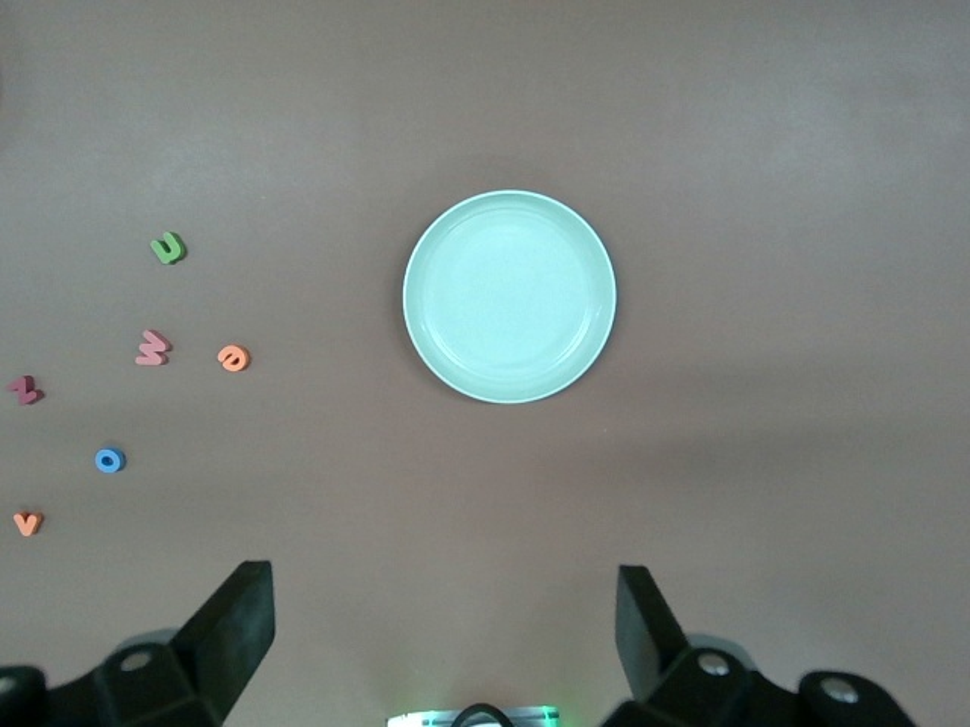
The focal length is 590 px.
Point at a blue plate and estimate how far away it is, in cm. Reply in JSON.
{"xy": [510, 283], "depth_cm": 55.9}
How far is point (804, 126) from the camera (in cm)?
54.1
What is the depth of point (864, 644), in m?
0.65
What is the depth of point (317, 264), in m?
0.56
